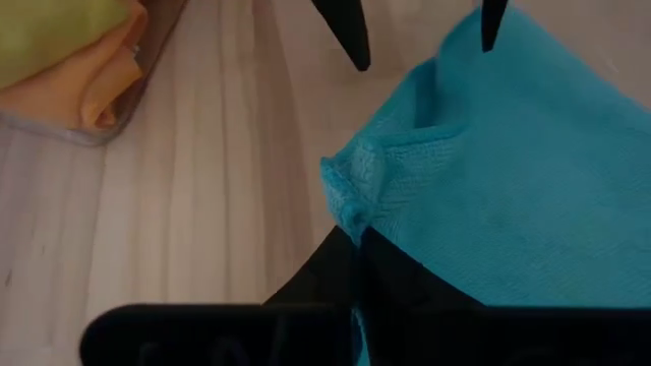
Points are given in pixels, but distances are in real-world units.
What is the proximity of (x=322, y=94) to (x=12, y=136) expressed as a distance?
231 millimetres

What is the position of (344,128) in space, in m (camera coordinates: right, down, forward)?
(0.009, -0.031, 0.179)

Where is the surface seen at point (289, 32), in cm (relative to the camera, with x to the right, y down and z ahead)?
(-2.5, -9.8, 20.8)

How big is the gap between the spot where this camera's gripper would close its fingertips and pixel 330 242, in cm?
2.3

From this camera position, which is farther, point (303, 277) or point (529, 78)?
point (529, 78)

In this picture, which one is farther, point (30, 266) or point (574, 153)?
point (30, 266)

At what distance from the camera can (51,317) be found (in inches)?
7.28

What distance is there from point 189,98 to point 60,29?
0.072 m

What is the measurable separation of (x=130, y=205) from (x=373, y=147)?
153mm

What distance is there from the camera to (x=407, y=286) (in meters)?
0.065

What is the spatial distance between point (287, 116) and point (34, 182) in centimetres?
18.0

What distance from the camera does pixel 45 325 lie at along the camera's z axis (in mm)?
184

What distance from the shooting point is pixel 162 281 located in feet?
0.578

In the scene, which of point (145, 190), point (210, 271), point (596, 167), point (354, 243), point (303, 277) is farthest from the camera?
point (145, 190)

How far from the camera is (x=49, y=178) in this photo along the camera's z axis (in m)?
0.216

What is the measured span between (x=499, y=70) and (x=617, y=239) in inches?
3.66

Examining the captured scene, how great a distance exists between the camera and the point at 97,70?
0.636 feet

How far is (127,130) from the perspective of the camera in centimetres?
21.3

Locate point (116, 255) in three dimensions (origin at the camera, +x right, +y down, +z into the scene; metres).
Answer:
(-0.122, 0.040, 0.188)

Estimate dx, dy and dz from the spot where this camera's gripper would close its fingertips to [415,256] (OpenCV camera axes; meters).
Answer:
(0.029, 0.013, 0.040)

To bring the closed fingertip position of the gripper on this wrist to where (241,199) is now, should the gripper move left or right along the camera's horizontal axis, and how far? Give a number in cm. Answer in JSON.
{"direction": "left", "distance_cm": 5.7}

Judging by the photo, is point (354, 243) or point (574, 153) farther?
point (574, 153)

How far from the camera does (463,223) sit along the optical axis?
0.150 meters

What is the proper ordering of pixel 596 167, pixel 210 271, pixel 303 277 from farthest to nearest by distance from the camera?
pixel 210 271 > pixel 596 167 > pixel 303 277

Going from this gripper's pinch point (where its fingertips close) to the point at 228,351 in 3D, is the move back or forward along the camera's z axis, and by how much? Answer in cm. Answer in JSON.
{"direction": "back", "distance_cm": 7.5}

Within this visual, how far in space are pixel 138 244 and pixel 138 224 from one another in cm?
1.2

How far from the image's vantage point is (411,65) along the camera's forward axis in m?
0.181
